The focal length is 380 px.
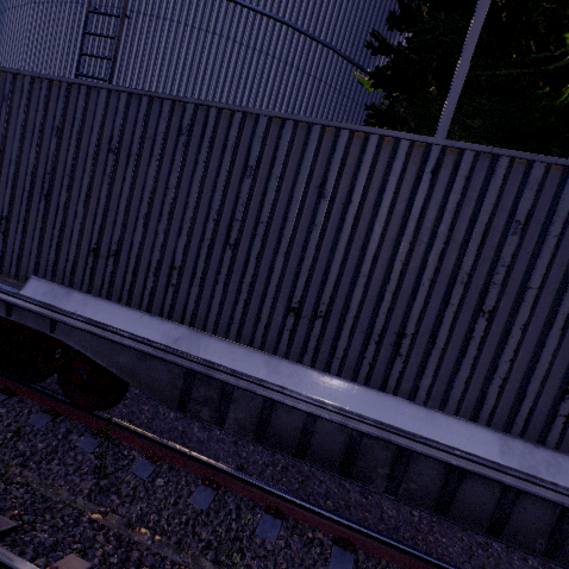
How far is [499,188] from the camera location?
3.62 m

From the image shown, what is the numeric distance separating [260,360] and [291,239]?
4.20 ft

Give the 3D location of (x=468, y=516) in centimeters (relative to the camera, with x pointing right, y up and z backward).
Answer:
(169, -216, -353)

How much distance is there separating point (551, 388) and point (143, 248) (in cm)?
427

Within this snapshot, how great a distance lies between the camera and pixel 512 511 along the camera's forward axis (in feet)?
11.4

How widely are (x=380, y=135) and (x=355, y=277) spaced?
53.0 inches

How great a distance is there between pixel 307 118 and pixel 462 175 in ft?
5.04

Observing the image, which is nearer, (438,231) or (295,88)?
(438,231)

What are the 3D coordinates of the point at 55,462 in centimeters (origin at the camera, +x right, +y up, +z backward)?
(-254, -197, -383)

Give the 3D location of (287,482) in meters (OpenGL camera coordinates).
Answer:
(0.03, -2.56, -4.72)

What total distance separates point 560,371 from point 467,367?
73 centimetres

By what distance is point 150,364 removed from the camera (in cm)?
417

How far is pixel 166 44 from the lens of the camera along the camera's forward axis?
10238mm

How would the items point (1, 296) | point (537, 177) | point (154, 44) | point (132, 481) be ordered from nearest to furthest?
point (537, 177) < point (132, 481) < point (1, 296) < point (154, 44)

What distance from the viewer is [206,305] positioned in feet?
13.6

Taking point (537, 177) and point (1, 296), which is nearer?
point (537, 177)

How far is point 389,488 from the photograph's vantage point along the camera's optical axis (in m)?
3.65

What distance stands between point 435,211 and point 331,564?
3.53 m

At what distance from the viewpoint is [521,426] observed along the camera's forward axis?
3.54 m

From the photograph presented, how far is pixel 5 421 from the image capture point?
166 inches

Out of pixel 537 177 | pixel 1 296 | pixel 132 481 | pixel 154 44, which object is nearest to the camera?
pixel 537 177

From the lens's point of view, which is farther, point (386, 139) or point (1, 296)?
point (1, 296)

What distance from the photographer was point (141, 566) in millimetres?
2941
